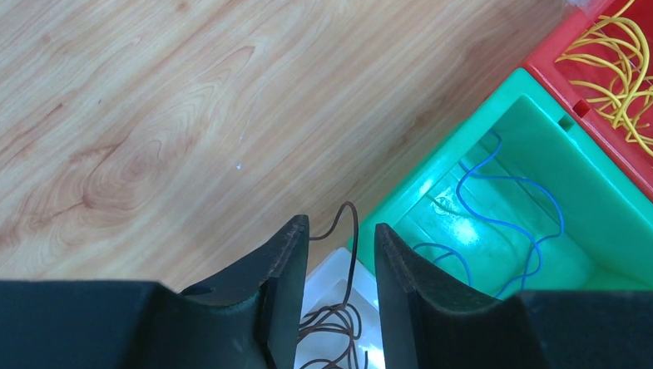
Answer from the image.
- What's the distance from my viewpoint to pixel (x=30, y=174), in cm? Format: JSON
- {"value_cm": 24.0}
- If I'm looking through this camera, how far away is pixel (x=379, y=49), in cm? Format: JSON
- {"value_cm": 24.4}
- Where along the depth axis is pixel (x=630, y=318), counting from the camera, in cm? Format: JSON
- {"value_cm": 3.2}
- please estimate depth for pixel (x=63, y=56)
Use cm. Format: JSON
- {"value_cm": 24.0}
- Estimate depth: pixel (x=291, y=15). Use cm. Format: JSON
- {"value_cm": 24.2}
